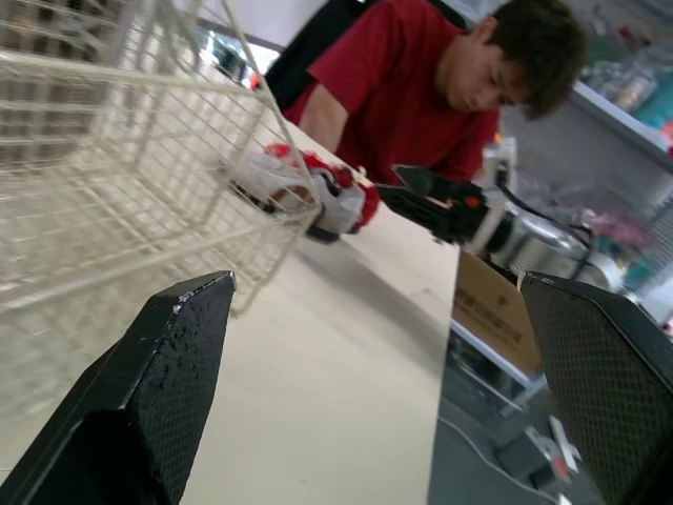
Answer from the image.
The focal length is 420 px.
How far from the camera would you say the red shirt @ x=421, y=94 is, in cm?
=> Approximately 92.9 cm.
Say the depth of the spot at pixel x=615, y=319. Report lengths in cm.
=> About 6.9 cm from the camera.
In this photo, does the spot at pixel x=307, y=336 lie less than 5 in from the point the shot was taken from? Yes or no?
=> no
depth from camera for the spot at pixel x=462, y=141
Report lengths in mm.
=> Approximately 1039 mm.
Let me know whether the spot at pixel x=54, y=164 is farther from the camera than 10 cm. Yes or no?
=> yes
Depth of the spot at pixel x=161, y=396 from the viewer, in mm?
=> Roughly 64 mm.
